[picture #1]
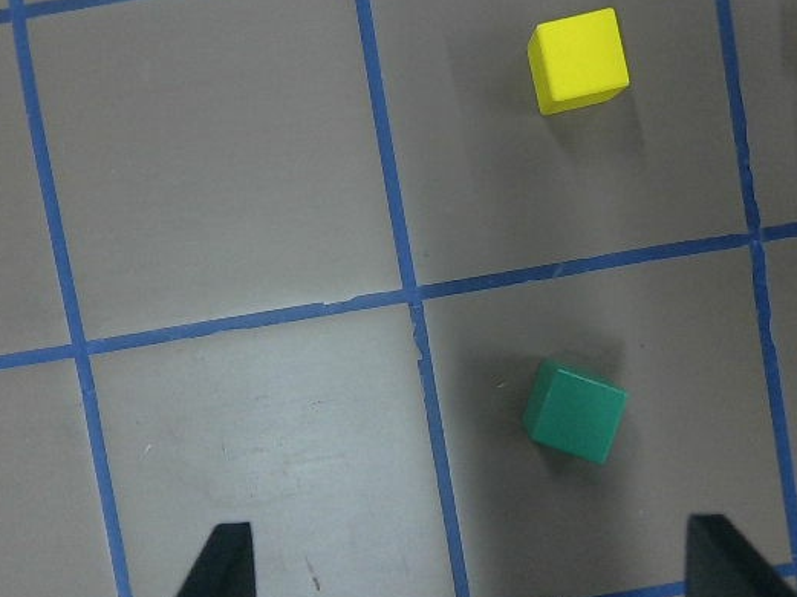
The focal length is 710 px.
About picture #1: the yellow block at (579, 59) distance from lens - 0.440 metres.
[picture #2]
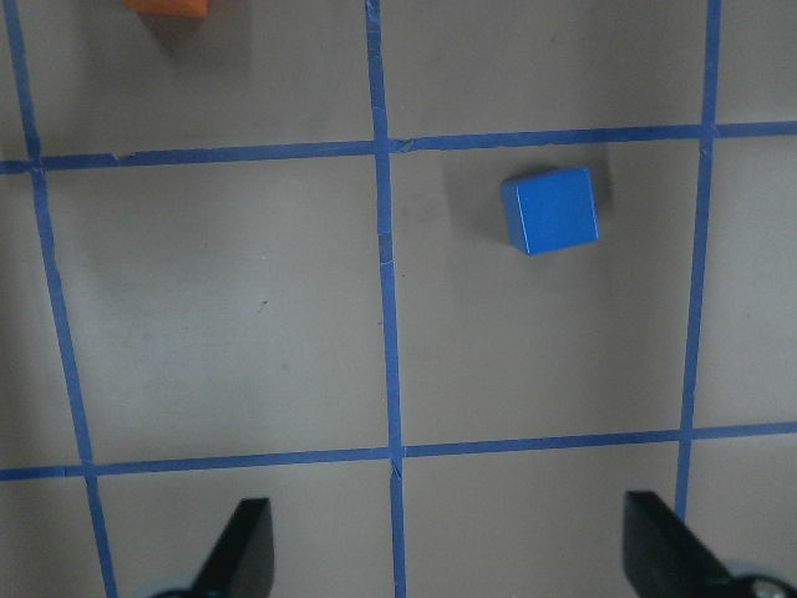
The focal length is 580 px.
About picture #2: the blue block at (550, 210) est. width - 0.059 metres.
